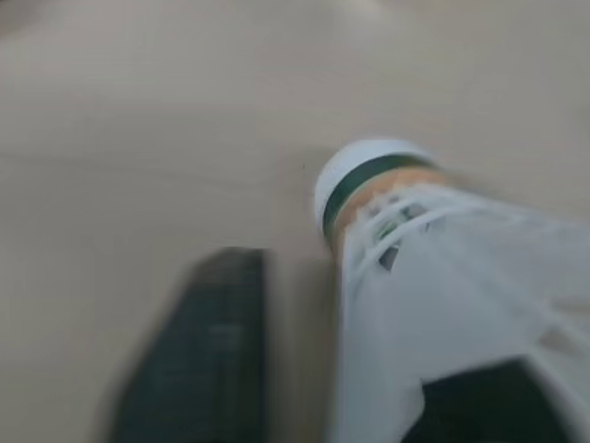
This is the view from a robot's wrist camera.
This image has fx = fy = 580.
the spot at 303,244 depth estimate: 11 centimeters.
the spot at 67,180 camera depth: 13 centimeters.
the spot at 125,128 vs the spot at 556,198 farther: The spot at 125,128.
